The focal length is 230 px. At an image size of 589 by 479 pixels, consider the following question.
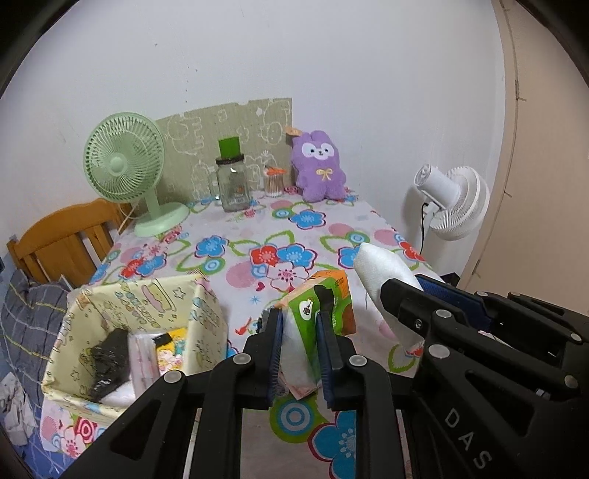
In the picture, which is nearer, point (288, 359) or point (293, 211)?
point (288, 359)

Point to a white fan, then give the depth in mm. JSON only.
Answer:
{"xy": [457, 203], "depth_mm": 608}

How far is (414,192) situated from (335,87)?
0.517 meters

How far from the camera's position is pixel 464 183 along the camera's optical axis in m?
0.590

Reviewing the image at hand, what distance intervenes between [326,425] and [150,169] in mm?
543

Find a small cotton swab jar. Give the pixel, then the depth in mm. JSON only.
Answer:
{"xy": [274, 182], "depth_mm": 607}

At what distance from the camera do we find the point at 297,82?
0.512 metres

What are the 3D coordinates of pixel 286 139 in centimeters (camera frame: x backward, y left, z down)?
(-61.4, 3.1, -35.4)

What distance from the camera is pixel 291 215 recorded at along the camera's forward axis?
1.729 feet

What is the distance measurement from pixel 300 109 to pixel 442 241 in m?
0.960

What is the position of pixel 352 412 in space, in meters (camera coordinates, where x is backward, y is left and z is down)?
(-0.189, -0.057, 0.159)

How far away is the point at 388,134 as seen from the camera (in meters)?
0.654

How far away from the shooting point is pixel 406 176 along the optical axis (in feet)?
2.502

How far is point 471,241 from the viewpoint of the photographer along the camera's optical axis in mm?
1081

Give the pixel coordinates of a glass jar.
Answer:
(232, 184)

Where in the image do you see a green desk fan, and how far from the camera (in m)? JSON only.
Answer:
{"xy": [125, 166], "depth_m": 0.346}

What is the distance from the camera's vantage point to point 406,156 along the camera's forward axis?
28.08 inches

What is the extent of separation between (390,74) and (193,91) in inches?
24.34

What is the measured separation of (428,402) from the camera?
4.9 centimetres

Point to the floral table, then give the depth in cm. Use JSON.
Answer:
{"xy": [258, 228], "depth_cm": 48.7}

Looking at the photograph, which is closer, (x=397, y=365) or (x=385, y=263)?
(x=385, y=263)

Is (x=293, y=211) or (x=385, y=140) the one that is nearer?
(x=293, y=211)

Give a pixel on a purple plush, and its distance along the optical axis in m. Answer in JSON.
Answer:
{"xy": [320, 170], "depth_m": 0.560}
